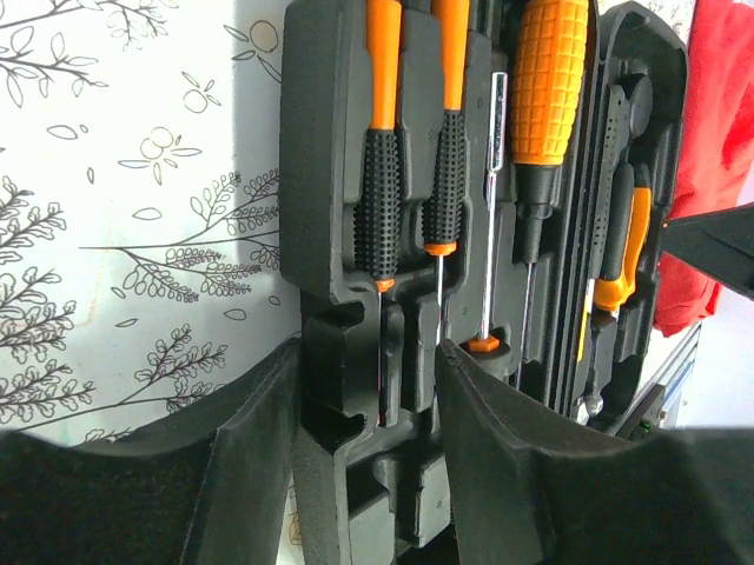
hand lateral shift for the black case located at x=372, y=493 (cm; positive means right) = 0.1
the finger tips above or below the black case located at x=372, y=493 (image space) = above
